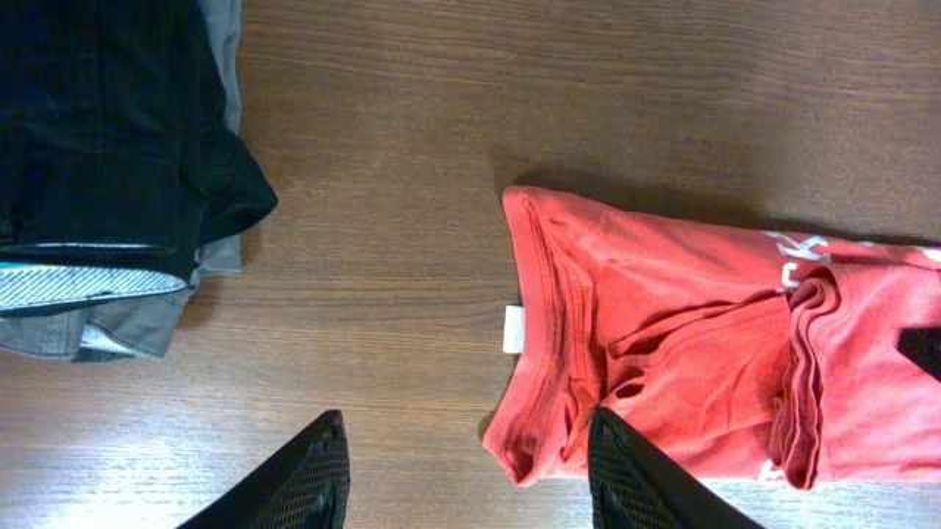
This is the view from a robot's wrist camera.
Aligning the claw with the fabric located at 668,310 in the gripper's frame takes 5.4 inches right and 4.1 inches down.
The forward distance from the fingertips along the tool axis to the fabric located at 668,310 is 8.5 inches.
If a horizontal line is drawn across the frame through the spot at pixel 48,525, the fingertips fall above it.
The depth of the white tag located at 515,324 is 13.5 inches.
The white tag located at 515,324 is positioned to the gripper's right.
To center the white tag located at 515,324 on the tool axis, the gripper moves 1.2 inches right and 4.6 inches down.
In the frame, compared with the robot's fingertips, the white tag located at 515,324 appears higher.
